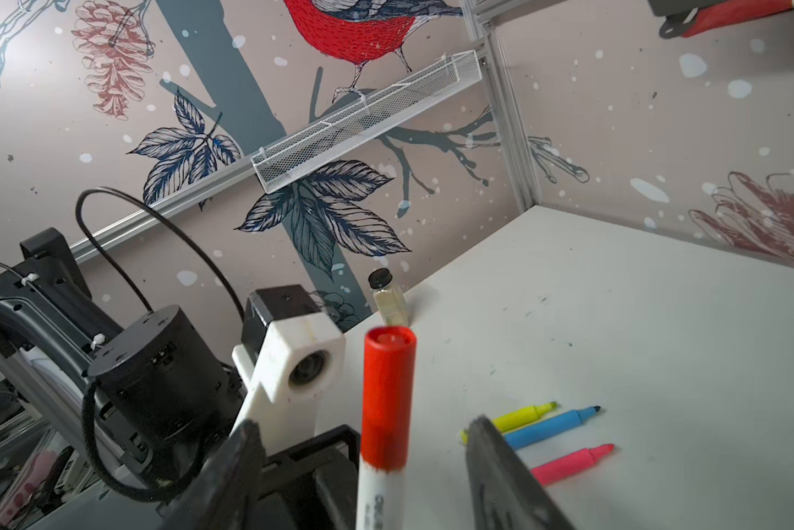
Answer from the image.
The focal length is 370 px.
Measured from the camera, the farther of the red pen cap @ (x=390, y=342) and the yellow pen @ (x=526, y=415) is the yellow pen.
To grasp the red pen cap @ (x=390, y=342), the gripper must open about 0.6 inches.
